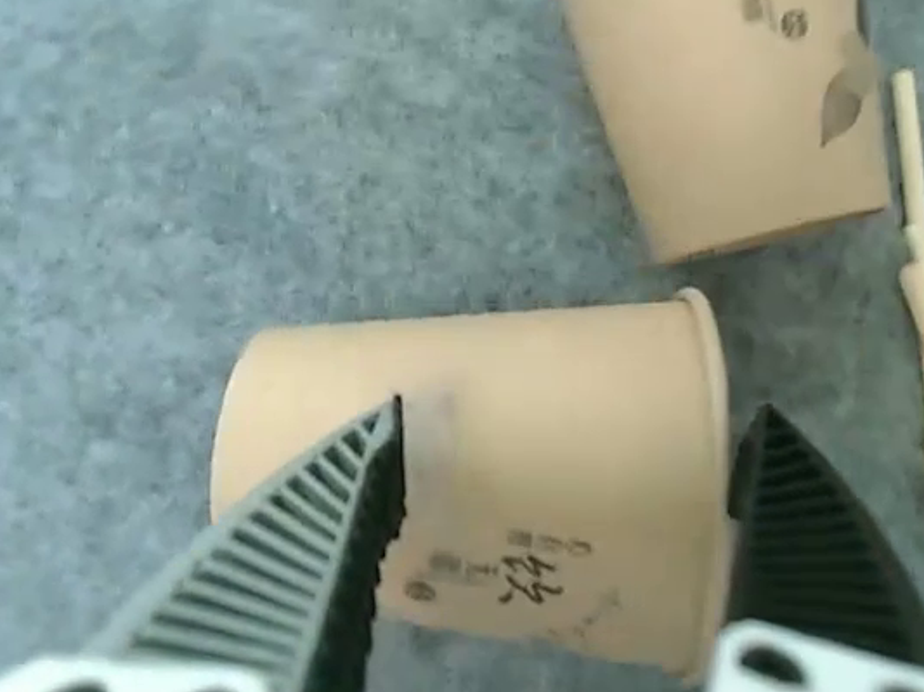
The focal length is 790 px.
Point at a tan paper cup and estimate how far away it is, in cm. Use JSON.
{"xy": [713, 0], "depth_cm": 14.8}
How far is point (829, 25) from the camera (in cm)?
15.0
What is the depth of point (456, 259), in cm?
20.3
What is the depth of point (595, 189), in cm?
20.8
